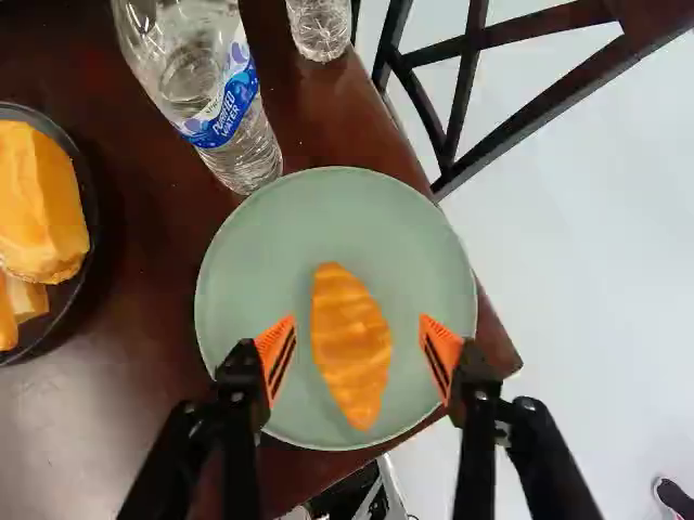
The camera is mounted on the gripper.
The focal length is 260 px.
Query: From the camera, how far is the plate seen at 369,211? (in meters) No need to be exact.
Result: 0.26
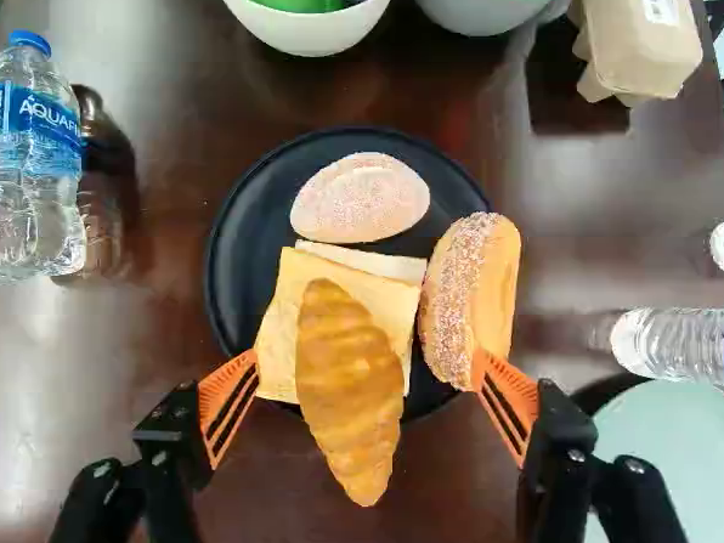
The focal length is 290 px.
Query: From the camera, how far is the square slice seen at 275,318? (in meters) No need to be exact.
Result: 0.21
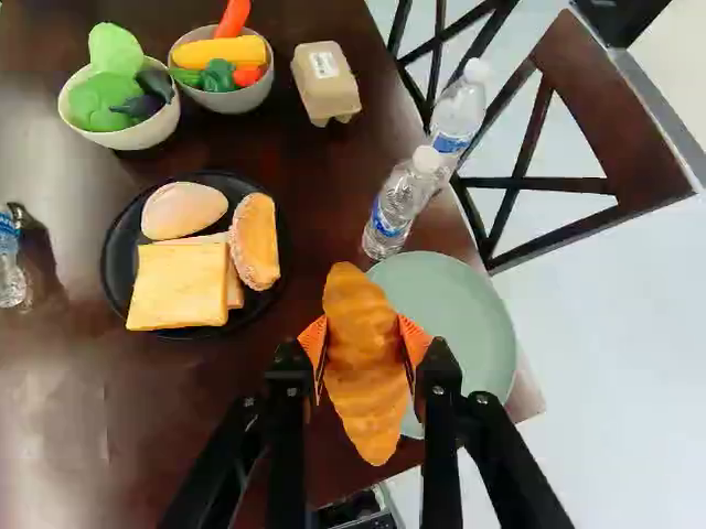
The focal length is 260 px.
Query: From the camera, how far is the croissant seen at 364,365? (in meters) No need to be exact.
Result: 0.17
